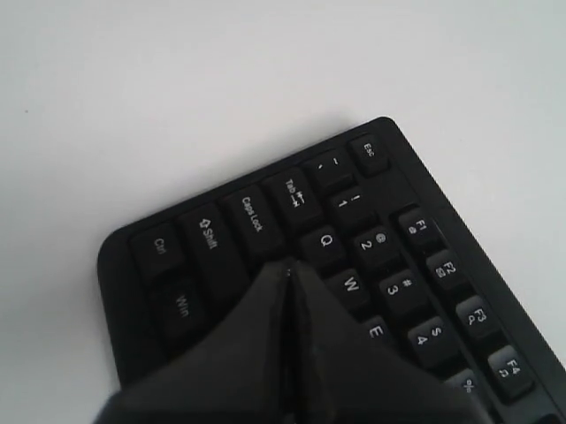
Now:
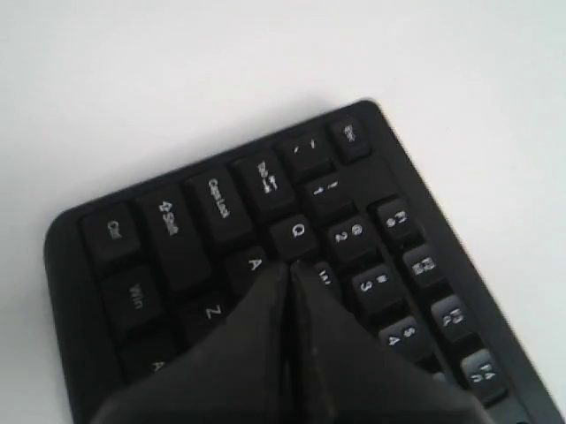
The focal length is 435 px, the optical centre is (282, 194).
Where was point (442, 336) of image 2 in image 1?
[468, 334]
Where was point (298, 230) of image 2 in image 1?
[326, 240]
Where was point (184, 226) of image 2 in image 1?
[222, 240]
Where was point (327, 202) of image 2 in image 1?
[352, 214]
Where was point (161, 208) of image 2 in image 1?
[201, 224]
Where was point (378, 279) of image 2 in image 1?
[404, 283]
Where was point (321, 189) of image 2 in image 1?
[345, 202]
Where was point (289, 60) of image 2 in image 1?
[309, 84]
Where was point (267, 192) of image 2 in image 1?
[295, 206]
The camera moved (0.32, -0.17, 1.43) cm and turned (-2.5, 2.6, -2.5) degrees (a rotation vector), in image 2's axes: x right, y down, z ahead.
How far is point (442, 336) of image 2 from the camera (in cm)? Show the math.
In image 1: (468, 334)
Lens distortion: small
With the camera's turn undone = (468, 334) rotated by (2.5, -2.6, 2.5) degrees = (437, 318)
Shift in y = 318 - 336 = -18 px
Pixels from centre = 318 - 194 = 124 px
Depth = (focal length · move down - pixels from centre · move ahead) / shift = (435 · (-0.17) - 124 · 1.43) / (-18) = (-73.95 - 177.32) / (-18) = -251.27 / (-18) = 14.0 cm
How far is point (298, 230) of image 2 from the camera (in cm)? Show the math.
In image 1: (326, 240)
Lens distortion: small
With the camera's turn undone = (326, 240) rotated by (2.5, -2.6, 2.5) degrees = (304, 222)
Shift in y = 222 - 230 = -8 px, too small to triangulate
Depth by eye ≈ 15.7 cm
